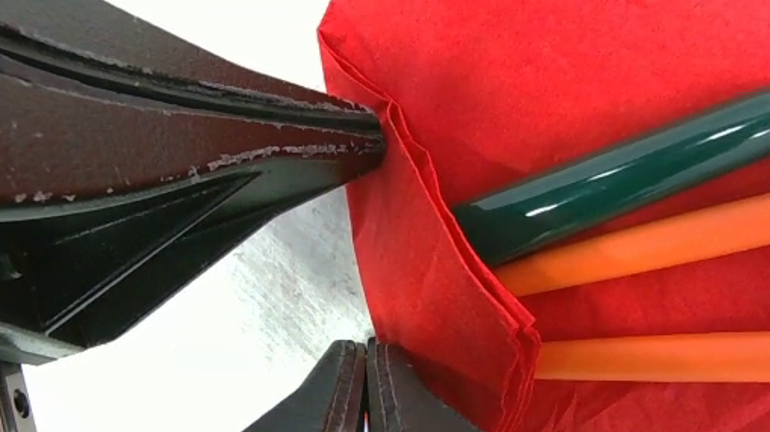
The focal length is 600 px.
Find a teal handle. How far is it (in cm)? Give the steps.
Location: (577, 197)
Opposite edges: (620, 144), (644, 205)
Span in the image = √((644 − 620)² + (205 − 144)²) = 66 px
Physical span ≈ 1.2 cm
Distance = focal length × physical span ÷ span in the image = 600 × 1.2 ÷ 66 = 10.9 cm
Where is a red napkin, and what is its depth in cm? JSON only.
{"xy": [513, 43], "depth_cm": 11.9}
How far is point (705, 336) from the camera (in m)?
0.107
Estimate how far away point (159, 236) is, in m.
0.113
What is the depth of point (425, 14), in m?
0.130
